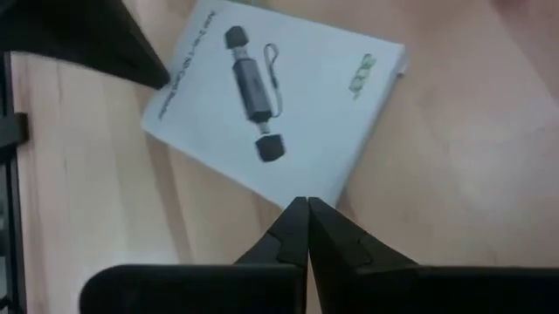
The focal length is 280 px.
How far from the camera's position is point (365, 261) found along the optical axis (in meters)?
0.060

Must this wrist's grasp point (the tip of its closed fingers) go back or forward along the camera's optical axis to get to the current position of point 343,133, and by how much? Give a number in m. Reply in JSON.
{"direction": "forward", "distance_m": 0.019}

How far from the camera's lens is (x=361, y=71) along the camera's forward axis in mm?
129

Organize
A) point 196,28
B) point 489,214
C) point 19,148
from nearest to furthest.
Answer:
point 489,214, point 196,28, point 19,148

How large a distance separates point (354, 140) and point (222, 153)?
0.068m

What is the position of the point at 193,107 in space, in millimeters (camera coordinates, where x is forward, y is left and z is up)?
(160, 50, 29)

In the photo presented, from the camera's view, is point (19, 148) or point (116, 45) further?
point (19, 148)

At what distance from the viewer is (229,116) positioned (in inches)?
5.93

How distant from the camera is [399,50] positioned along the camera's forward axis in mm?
124

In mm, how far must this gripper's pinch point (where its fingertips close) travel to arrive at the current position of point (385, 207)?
39

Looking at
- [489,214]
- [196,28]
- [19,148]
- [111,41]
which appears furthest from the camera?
[19,148]

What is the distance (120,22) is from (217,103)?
0.186 ft

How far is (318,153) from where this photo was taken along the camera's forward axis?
131 mm

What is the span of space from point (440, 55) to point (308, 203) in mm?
92

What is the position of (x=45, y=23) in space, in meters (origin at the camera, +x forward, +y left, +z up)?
(0.116, 0.097, 0.056)

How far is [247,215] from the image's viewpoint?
14.7cm

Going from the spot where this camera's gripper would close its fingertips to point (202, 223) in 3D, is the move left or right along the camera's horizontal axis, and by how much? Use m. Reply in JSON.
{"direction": "left", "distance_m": 0.054}

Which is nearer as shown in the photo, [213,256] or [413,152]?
[413,152]

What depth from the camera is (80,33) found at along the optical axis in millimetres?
124

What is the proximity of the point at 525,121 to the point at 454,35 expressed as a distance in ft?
0.155

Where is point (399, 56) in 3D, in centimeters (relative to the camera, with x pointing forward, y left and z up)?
(12.5, -5.2, 4.5)

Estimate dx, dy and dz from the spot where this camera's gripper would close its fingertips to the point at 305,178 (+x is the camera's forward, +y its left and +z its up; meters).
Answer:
(0.022, 0.000, 0.009)

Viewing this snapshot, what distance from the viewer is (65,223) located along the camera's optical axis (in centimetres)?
19.3

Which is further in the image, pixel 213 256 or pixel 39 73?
pixel 39 73

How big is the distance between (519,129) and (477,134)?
1.4 cm

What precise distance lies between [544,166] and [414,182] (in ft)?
0.152

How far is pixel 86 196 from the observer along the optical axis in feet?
0.626
